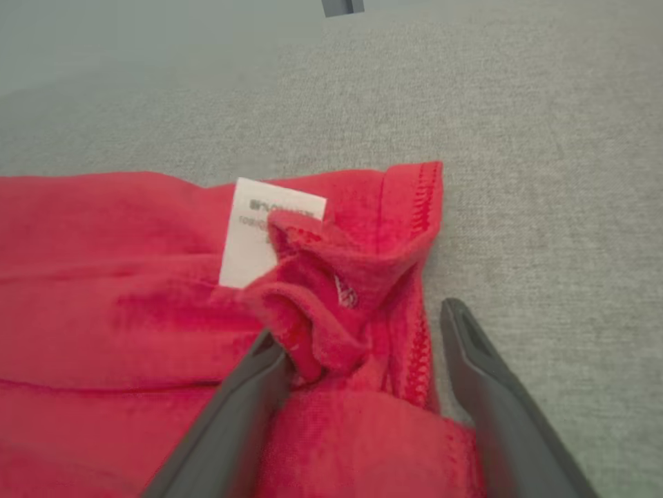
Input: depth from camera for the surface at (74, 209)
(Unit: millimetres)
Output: Close to 151mm.
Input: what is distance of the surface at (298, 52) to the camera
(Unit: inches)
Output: I'd say 9.3in.
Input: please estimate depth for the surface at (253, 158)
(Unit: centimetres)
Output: Looks like 16.8cm.
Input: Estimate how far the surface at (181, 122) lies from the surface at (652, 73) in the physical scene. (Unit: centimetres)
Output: Roughly 24.0cm.
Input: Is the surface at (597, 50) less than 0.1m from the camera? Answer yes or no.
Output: no
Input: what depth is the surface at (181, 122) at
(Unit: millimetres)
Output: I'd estimate 209mm.
